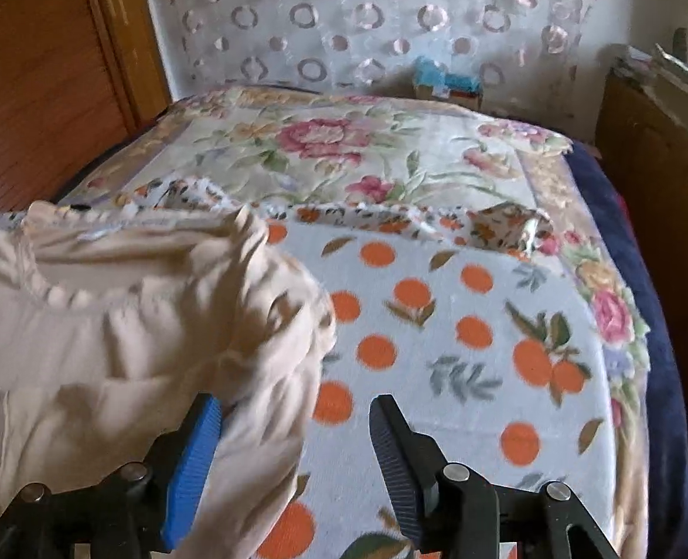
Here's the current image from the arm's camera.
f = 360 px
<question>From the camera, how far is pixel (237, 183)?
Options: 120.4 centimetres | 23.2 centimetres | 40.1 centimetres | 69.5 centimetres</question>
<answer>69.5 centimetres</answer>
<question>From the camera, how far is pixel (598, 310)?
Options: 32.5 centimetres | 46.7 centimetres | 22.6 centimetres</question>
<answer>46.7 centimetres</answer>
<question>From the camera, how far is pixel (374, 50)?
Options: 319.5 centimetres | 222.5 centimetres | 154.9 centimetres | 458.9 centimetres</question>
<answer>154.9 centimetres</answer>
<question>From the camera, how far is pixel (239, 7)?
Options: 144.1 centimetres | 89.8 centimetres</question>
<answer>144.1 centimetres</answer>
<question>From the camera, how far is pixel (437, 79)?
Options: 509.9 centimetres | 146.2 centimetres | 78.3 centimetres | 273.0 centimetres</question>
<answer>146.2 centimetres</answer>
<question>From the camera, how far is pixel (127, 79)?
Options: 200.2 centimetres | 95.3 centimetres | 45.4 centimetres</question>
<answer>95.3 centimetres</answer>
